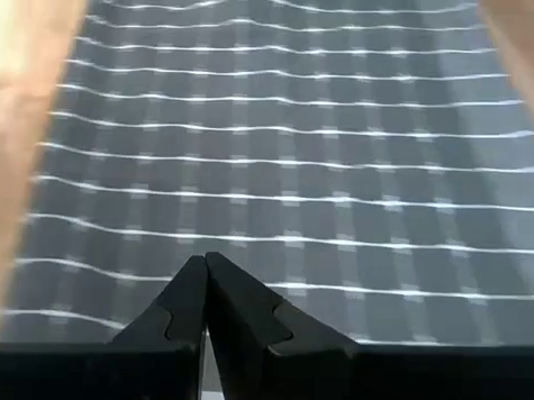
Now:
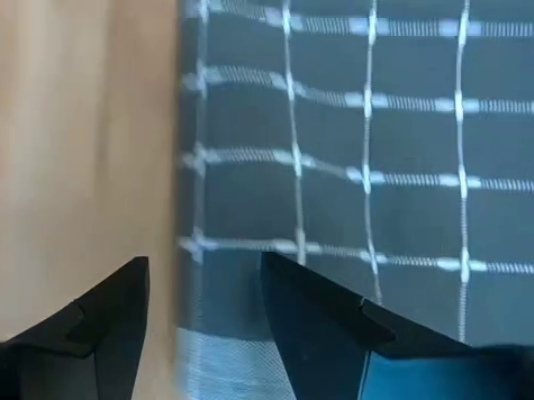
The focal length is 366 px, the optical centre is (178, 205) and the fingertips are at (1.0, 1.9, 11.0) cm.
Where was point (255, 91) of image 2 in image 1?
[66, 225]
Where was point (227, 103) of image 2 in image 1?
[49, 231]
